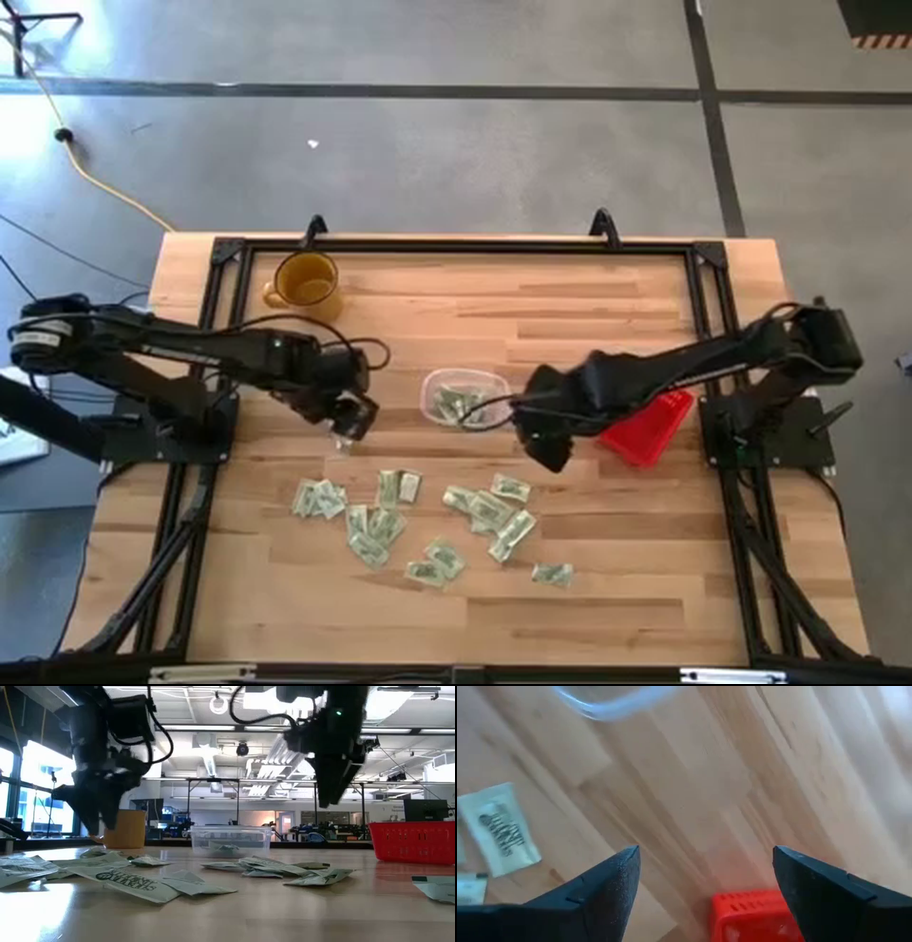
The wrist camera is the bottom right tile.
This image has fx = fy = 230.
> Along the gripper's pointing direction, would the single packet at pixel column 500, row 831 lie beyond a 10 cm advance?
No
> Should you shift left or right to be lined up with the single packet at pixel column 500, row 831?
Confirmed: left.
